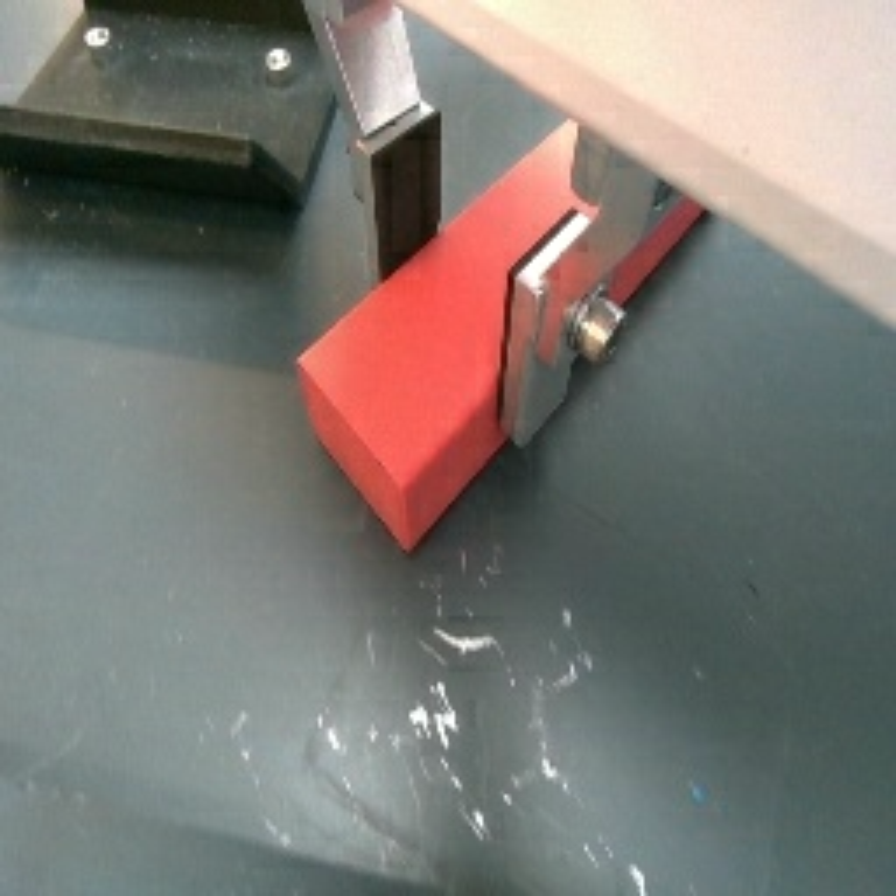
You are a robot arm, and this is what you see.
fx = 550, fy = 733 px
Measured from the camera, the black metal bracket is 8.2 inches away.
